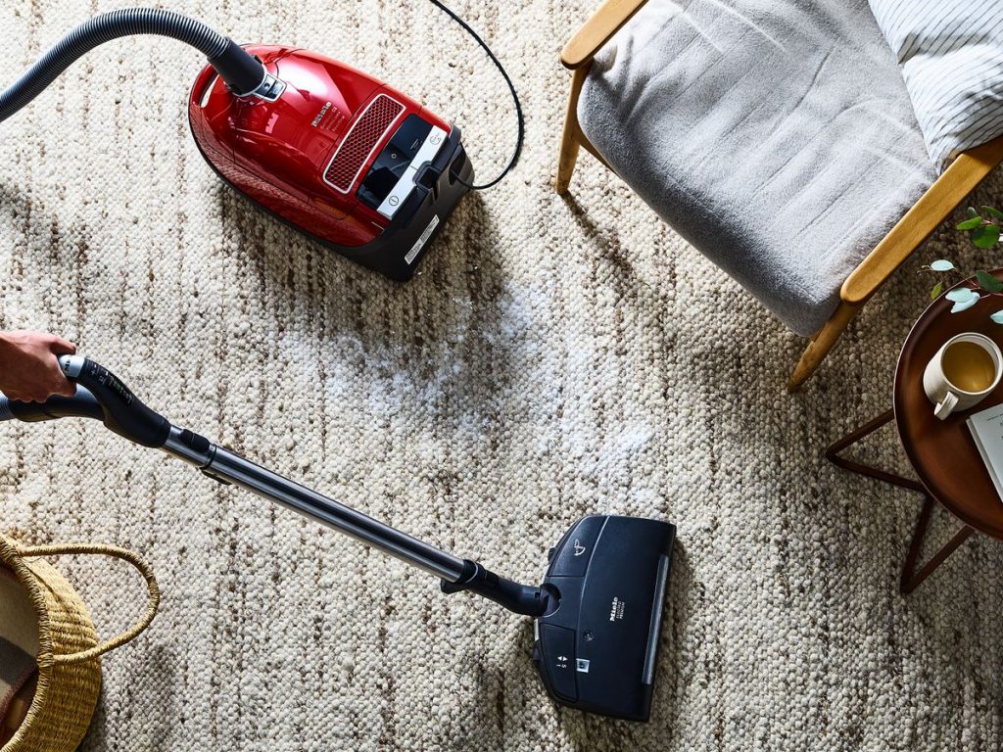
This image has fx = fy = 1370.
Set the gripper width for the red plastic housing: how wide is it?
0.27 m.
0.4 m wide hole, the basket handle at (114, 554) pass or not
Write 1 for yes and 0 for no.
1
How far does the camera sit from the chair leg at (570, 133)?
2.32 m.
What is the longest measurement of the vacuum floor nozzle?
0.33 m.
